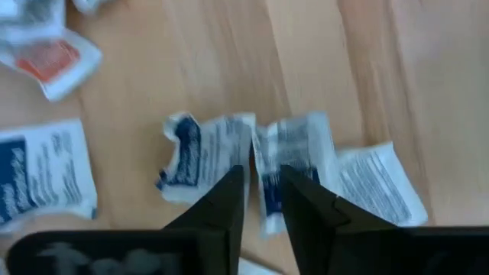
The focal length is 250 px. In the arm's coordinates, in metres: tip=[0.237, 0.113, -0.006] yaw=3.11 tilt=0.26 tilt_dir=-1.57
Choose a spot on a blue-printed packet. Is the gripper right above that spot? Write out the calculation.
Blue-printed packet: at (293, 142)
Spot straight below the gripper: (267, 176)
Gap right in the picture ~ 0.011 m
Gap up in the picture ~ 0.015 m
Picture right, in the arm's axes = (cos(yaw), sin(yaw)) = (cos(3.11), sin(3.11)) = (-1.000, 0.032)
Picture up, in the arm's axes = (-sin(yaw), cos(yaw)) = (-0.032, -1.000)
Move = gap right * picture right + gap up * picture up = 0.011 * (-1.000, 0.032) + 0.015 * (-0.032, -1.000) = (-0.011, -0.015) m
New position = tip + move = (0.237, 0.113) + (-0.011, -0.015) = (0.226, 0.098) m
Length of the move = sqrt((-0.011)**2 + (-0.015)**2) = 0.019 m
Lined up (within 0.02 m)? 0.019 < 0.02, so yes
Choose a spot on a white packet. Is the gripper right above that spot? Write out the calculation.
White packet: at (46, 179)
Spot straight below the gripper: (267, 176)
Gap right in the picture ~ -0.095 m
Gap up in the picture ~ -0.002 m
Picture right, in the arm's axes = (cos(yaw), sin(yaw)) = (cos(3.11), sin(3.11)) = (-1.000, 0.032)
Picture up, in the arm's axes = (-sin(yaw), cos(yaw)) = (-0.032, -1.000)
Move = gap right * picture right + gap up * picture up = -0.095 * (-1.000, 0.032) + (-0.002) * (-0.032, -1.000) = (0.095, -0.001) m
New position = tip + move = (0.237, 0.113) + (0.095, -0.001) = (0.332, 0.112) m
Length of the move = sqrt(0.095**2 + (-0.001)**2) = 0.095 m
Lined up (within 0.02 m)? 0.095 >= 0.02, so no
